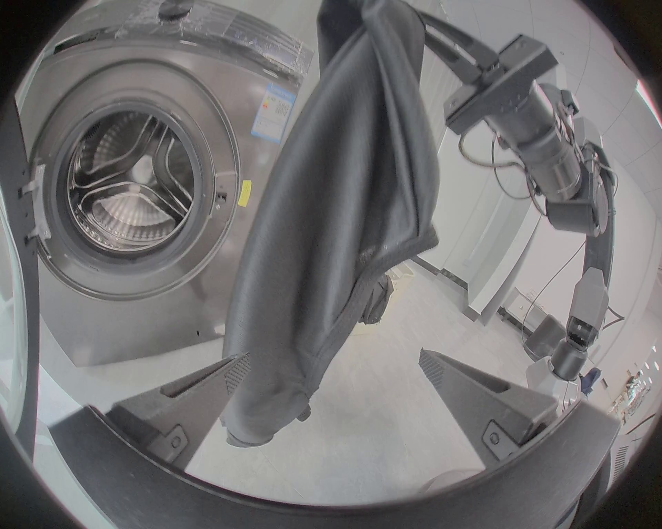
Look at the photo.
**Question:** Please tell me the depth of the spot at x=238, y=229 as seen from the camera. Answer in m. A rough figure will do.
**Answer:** 0.37 m

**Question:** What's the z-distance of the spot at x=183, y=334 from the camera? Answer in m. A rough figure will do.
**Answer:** 0.39 m

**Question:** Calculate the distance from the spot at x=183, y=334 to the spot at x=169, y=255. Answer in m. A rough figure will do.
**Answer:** 0.25 m

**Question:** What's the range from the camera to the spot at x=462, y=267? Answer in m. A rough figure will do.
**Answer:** 2.09 m

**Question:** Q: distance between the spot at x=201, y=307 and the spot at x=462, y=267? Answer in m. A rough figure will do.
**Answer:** 2.71 m

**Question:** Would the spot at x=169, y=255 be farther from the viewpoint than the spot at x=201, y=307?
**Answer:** Nope

